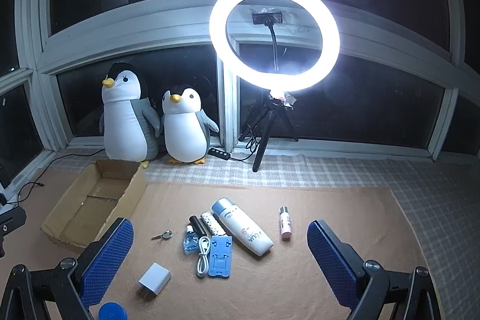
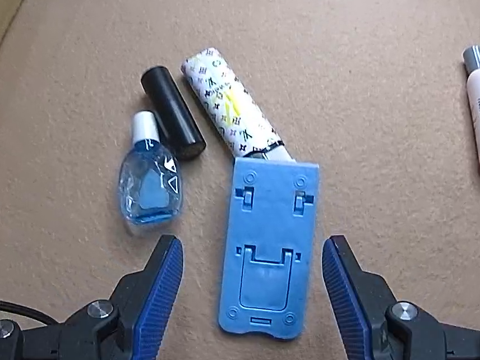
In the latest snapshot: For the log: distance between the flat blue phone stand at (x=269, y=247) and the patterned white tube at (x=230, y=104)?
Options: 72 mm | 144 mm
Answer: 72 mm
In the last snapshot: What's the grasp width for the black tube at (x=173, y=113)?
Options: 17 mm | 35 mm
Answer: 17 mm
